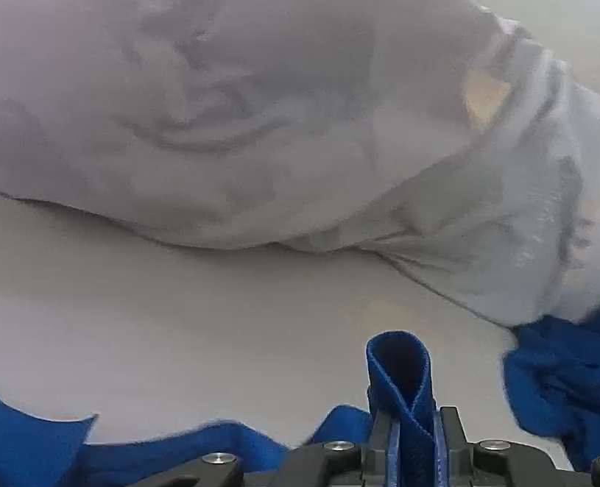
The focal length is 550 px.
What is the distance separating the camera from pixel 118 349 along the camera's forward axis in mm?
351

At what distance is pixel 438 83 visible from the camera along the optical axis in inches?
21.51

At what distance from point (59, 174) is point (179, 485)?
35.6 cm

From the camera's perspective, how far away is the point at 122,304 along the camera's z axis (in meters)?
0.38

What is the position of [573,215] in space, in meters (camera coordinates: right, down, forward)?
(0.351, -0.041, 0.652)

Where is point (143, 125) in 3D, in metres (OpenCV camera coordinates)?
(-0.119, -0.088, 0.396)

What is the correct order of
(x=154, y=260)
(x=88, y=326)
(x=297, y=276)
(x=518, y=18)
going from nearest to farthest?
(x=88, y=326)
(x=154, y=260)
(x=297, y=276)
(x=518, y=18)

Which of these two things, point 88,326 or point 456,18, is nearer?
point 88,326

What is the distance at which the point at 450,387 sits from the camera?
1.678ft

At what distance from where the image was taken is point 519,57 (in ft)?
2.05

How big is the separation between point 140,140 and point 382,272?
12.68 inches

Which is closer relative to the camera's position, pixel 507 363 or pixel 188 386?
pixel 188 386

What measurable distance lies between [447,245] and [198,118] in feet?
1.14

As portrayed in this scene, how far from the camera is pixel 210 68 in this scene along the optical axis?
40.7 centimetres

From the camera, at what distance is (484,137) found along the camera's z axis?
23.12 inches

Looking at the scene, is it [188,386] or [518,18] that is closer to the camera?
[188,386]

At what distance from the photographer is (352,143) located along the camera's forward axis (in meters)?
0.51

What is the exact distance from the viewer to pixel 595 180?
0.67 meters

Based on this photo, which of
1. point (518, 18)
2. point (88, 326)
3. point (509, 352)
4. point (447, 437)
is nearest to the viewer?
point (447, 437)

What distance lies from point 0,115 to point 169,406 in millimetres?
236

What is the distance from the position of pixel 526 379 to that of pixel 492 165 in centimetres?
25.2

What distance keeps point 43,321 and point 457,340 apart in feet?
1.42

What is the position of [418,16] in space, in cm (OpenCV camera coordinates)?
(10.6, -22.4, 49.8)
